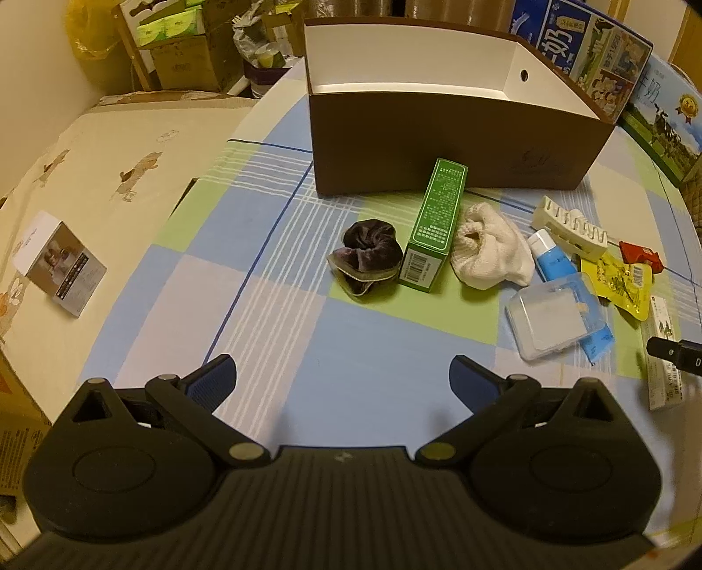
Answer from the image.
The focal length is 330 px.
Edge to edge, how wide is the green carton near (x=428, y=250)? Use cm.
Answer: 3.0 cm
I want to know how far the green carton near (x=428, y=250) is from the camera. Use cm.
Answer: 22.9 cm
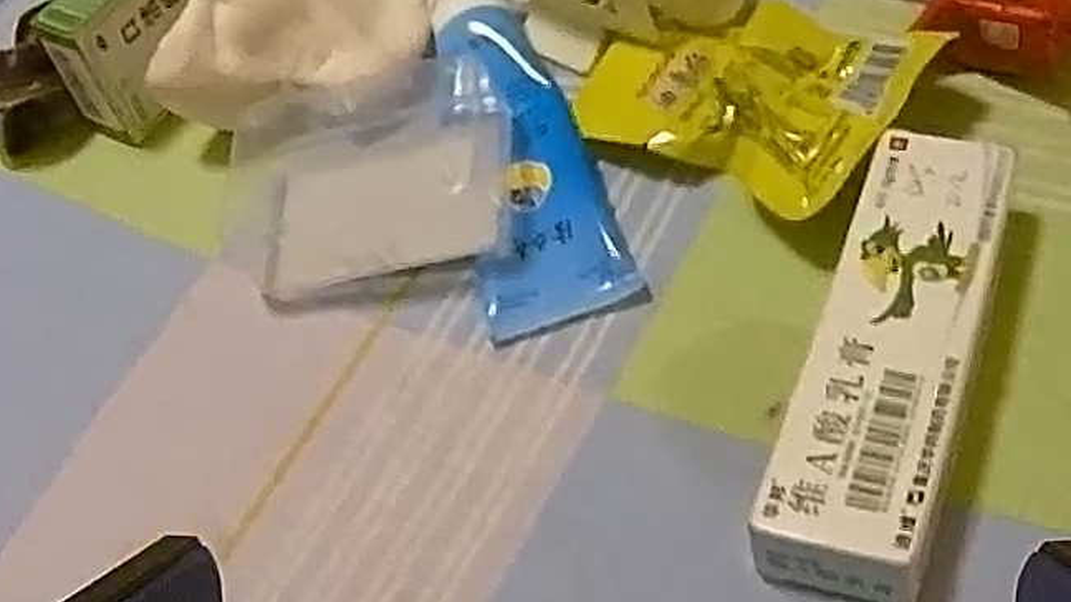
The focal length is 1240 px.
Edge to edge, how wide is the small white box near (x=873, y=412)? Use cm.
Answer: 3.9 cm
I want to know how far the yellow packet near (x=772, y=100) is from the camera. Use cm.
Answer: 36.1 cm
